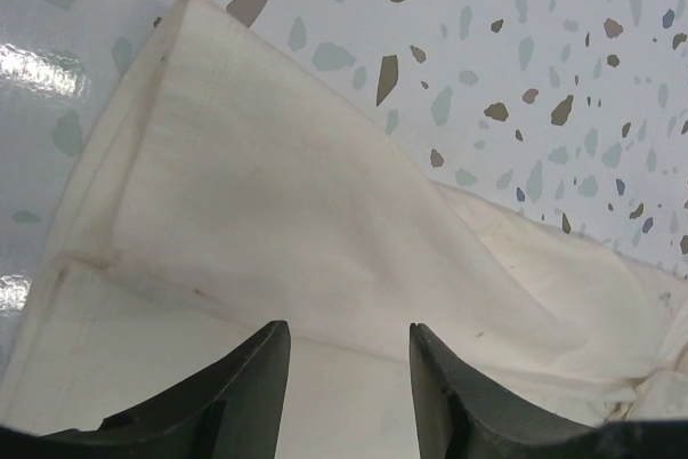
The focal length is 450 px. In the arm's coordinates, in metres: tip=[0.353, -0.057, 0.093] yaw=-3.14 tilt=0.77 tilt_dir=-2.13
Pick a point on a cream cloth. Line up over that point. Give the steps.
Cream cloth: at (236, 201)
Spot straight below the gripper: (275, 274)
Offset right in the picture ≈ -0.017 m
Offset up in the picture ≈ 0.037 m
Picture right, in the arm's axes = (cos(yaw), sin(yaw)) = (cos(-3.14), sin(-3.14)) = (-1.000, -0.002)
Picture up, in the arm's axes = (-sin(yaw), cos(yaw)) = (0.002, -1.000)
Move = offset right · picture right + offset up · picture up = -0.017 · (-1.000, -0.002) + 0.037 · (0.002, -1.000) = (0.017, -0.037) m
Goal = tip + move = (0.353, -0.057) + (0.017, -0.037) = (0.370, -0.094) m
Length of the move = √(0.017² + (-0.037)²) = 0.041 m
Lined up before moving (within 0.02 m)? 0.041 ≥ 0.02, so no
